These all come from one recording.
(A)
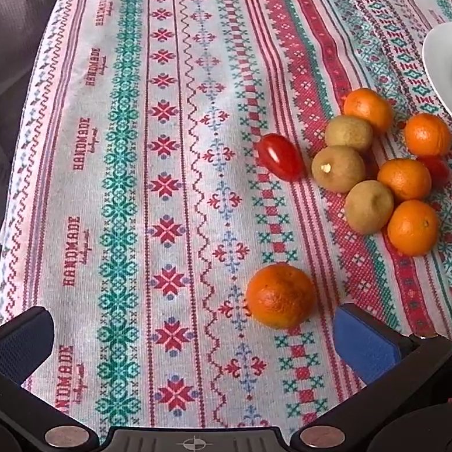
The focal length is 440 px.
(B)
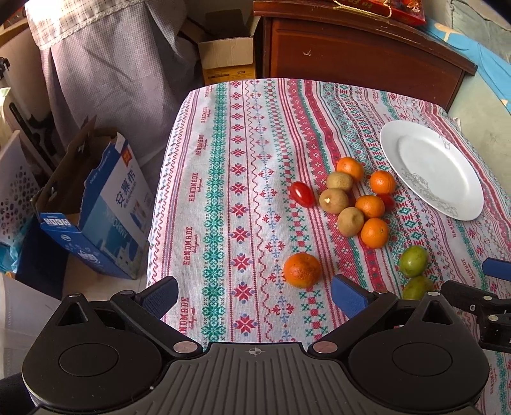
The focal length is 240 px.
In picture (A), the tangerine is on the right.
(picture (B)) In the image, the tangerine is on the right.
